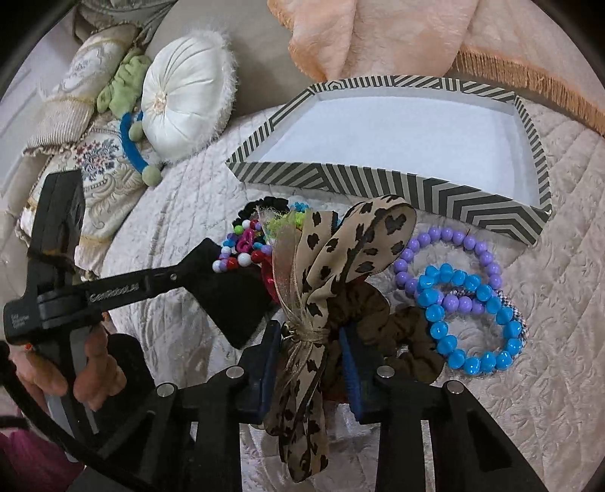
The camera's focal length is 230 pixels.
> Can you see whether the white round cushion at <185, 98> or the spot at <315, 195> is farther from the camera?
The white round cushion at <185, 98>, I'd say.
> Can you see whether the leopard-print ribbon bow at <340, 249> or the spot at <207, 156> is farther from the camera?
The spot at <207, 156>, I'd say.
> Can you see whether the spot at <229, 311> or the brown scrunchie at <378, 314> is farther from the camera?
The spot at <229, 311>, I'd say.
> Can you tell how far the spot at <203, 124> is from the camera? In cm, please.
I'd estimate 41.7 centimetres.
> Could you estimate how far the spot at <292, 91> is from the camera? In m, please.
The camera is 0.440 metres from the spot at <292, 91>.
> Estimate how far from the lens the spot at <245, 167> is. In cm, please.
It's 24.2 centimetres away.
